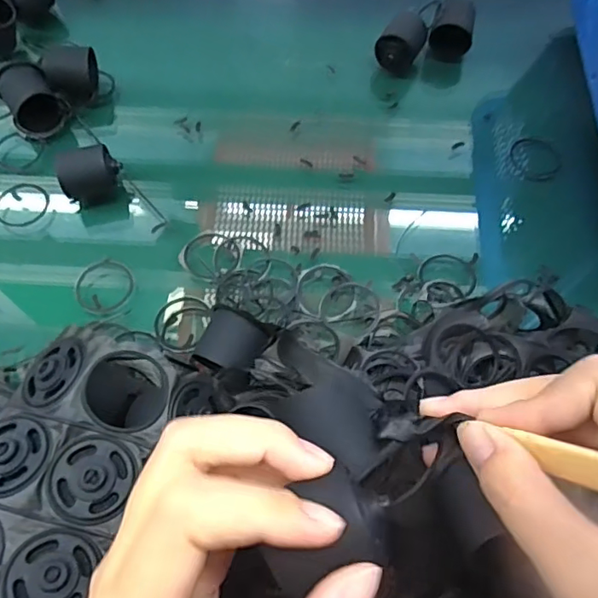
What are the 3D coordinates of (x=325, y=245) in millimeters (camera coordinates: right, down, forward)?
(34, -69, 692)

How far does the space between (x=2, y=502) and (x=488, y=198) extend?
0.446 metres

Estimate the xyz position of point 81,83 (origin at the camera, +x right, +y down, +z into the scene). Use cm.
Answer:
(-15.2, -15.1, 38.2)

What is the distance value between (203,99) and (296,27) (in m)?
0.156

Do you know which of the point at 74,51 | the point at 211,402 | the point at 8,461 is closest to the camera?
the point at 8,461

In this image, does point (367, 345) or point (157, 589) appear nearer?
point (157, 589)

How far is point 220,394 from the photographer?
0.248m

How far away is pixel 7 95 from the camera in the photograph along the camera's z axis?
366 millimetres

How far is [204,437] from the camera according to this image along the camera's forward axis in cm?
15.4

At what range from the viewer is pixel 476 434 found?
176 mm

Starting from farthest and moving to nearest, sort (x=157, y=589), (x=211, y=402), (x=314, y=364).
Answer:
1. (x=314, y=364)
2. (x=211, y=402)
3. (x=157, y=589)

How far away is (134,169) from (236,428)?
2.187ft

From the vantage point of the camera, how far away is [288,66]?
748 mm

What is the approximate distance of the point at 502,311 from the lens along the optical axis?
0.284 m

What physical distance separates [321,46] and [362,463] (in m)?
0.682

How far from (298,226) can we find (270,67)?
227 mm

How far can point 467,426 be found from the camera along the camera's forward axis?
0.587 feet

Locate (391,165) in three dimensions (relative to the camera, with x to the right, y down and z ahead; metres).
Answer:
(0.135, -0.197, 0.797)

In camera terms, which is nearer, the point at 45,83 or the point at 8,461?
the point at 8,461

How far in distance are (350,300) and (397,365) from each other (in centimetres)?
5.1

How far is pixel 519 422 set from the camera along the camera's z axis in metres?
0.172

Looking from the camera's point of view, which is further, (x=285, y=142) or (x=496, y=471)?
(x=285, y=142)

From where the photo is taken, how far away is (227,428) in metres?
0.157
